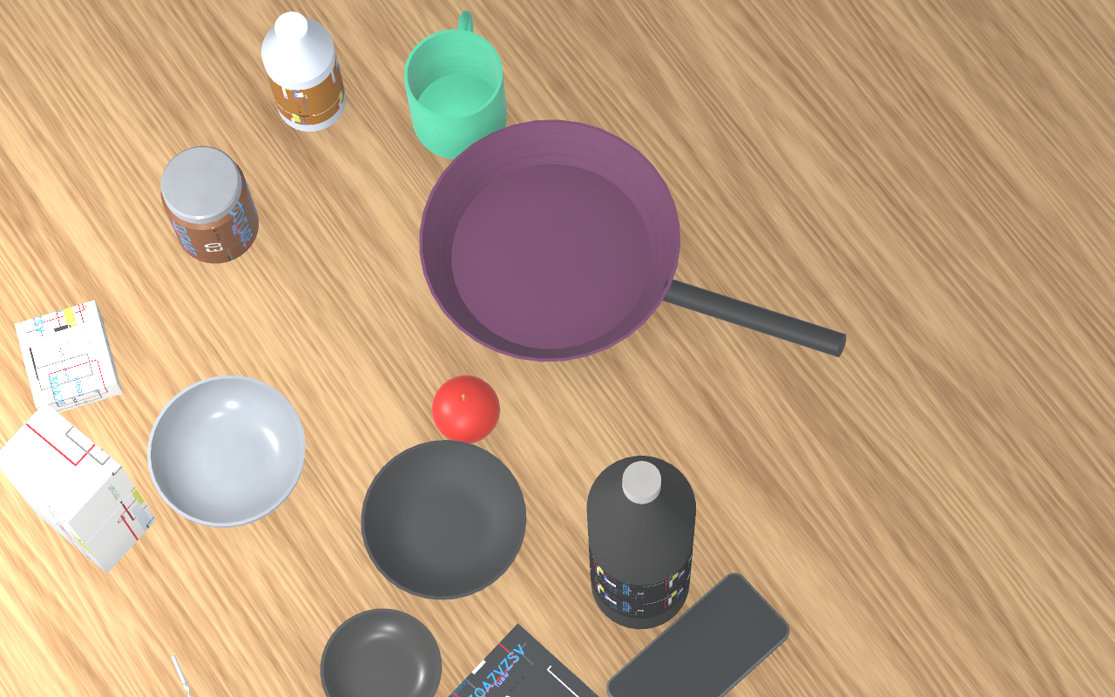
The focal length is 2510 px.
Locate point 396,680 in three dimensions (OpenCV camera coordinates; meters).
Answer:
(-0.141, 0.292, 2.209)

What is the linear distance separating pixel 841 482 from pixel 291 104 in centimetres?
61.7

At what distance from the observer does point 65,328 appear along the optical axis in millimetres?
2302

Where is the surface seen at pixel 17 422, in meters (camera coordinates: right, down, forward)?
(-0.495, 0.068, 2.304)

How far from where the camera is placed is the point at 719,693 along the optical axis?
2.193 meters

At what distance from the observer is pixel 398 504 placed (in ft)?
7.409

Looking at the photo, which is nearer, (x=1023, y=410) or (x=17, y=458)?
(x=17, y=458)

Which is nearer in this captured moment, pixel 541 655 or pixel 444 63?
pixel 541 655

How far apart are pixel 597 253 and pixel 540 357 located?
0.431 feet

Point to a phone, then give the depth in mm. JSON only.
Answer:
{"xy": [706, 646], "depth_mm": 2207}

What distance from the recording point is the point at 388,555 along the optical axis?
7.332ft

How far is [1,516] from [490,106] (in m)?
0.580

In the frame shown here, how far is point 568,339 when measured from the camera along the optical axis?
7.588 feet

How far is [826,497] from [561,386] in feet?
0.857

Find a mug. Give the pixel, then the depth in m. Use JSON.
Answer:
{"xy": [455, 89], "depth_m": 2.402}

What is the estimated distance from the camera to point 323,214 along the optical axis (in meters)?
2.366

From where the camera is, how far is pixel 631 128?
7.834 ft

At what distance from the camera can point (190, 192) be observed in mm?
2259
